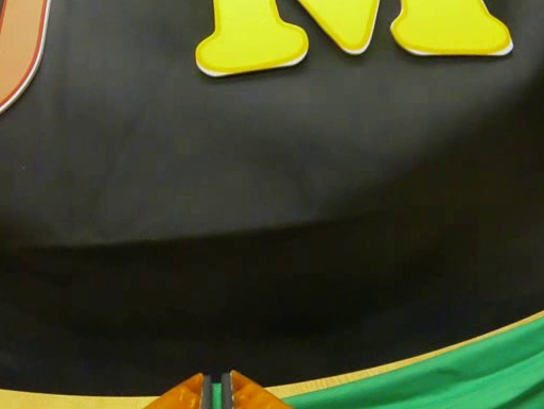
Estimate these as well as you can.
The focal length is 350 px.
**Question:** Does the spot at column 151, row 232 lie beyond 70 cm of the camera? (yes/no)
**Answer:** no

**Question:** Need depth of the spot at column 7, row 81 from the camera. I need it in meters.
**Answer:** 0.259

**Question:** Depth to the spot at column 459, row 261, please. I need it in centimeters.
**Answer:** 33.7

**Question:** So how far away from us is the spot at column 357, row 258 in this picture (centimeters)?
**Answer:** 31.4

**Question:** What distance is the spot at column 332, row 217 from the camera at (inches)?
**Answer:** 12.0

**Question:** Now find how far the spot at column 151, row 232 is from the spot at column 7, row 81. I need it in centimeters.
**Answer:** 25.0

